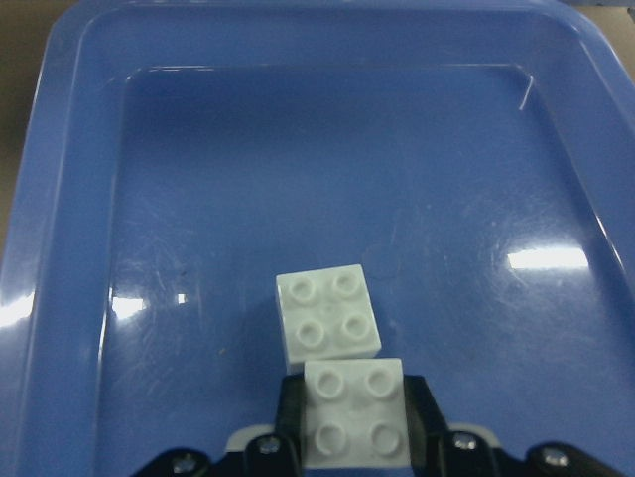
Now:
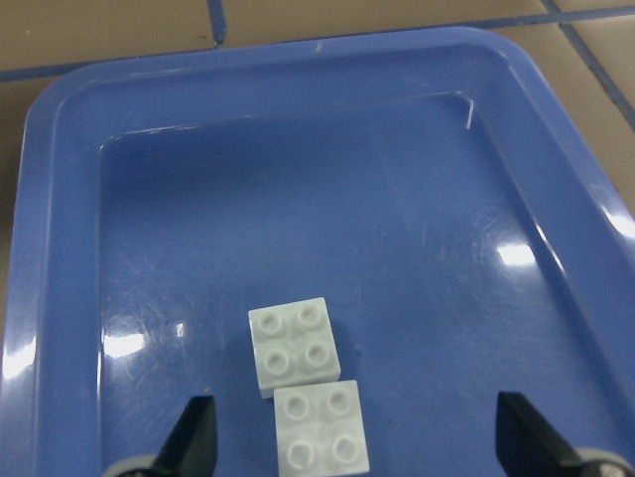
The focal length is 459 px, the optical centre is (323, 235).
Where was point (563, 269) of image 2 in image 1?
[623, 267]
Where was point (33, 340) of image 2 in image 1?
[34, 272]
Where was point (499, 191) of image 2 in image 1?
[556, 175]
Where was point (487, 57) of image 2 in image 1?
[557, 29]
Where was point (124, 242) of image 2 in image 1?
[143, 183]
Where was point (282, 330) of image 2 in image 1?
[315, 298]
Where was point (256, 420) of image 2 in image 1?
[275, 392]
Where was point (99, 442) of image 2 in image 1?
[97, 397]
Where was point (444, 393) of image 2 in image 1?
[486, 385]
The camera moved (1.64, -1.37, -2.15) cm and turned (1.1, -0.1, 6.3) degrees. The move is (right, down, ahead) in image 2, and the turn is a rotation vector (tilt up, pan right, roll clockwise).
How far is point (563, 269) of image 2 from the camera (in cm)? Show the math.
Match in image 1: (623, 267)
Lens distortion: small
Without the rotation = (623, 267) rotated by (-1.1, 0.1, -6.3) degrees = (627, 243)
Shift in x = 627 − 563 = 64 px
Pixels from centre = 627 − 323 = 304 px
Depth = (focal length × move right − pixels from centre × move ahead) / shift = (459 × 1.64 − 304 × (-2.15)) / 64 = (752.76 − (-653.6)) / 64 = 1406.36 / 64 = 22.0 cm
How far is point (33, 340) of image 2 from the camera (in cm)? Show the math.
Match in image 1: (34, 272)
Lens distortion: small
Without the rotation = (34, 272) rotated by (-1.1, 0.1, -6.3) degrees = (41, 312)
Shift in y = 312 − 340 = -28 px
Pixels from centre = 312 − 235 = 77 px
Depth = (focal length × move down − pixels from centre × move ahead) / shift = (459 × (-1.37) − 77 × (-2.15)) / (-28) = (-628.83 − (-165.55)) / (-28) = -463.28 / (-28) = 16.5 cm
